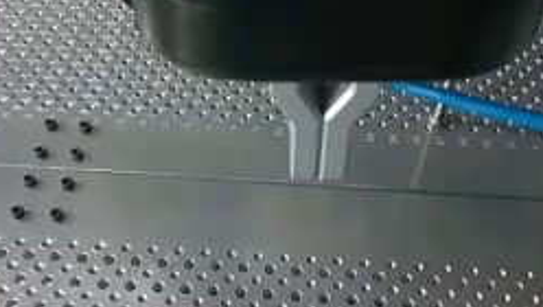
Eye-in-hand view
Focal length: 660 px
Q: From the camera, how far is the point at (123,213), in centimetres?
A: 52.1 cm.
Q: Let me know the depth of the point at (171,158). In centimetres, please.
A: 55.6 cm.
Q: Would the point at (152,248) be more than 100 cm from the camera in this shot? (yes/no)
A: No.
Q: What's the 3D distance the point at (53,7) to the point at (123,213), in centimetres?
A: 27.1 cm.
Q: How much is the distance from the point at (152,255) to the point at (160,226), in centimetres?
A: 2.5 cm.
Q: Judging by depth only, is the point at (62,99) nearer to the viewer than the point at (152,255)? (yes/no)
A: No.
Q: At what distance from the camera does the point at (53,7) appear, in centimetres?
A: 67.5 cm.
